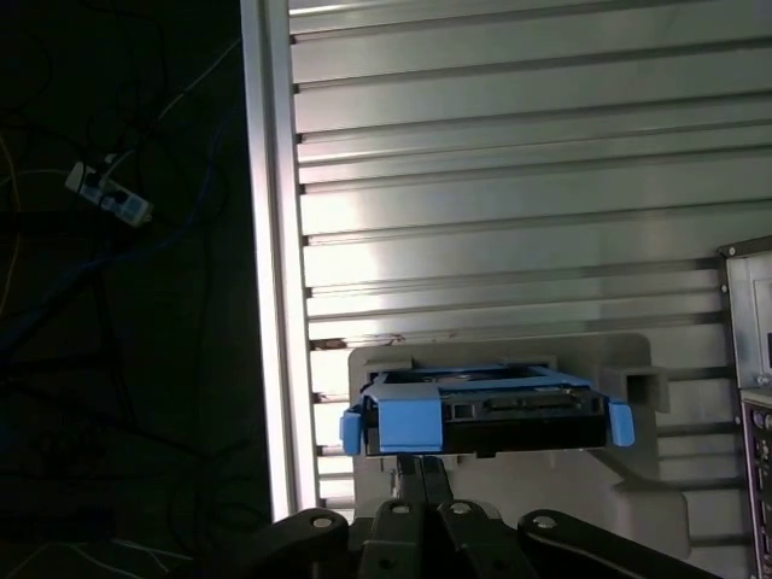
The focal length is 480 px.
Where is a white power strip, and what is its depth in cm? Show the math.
Pixel: (111, 198)
Endpoints: (70, 172), (149, 220)
Span in the image = sqrt((149 - 70)**2 + (220 - 172)**2) = 92 px
Actual span ~ 24.4 cm
Depth = focal length * actual span / span in the image = 480 * 24.4 / 92 = 127.3 cm
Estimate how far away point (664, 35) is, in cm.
35.2
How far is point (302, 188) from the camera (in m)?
0.368
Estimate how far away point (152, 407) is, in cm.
120.7
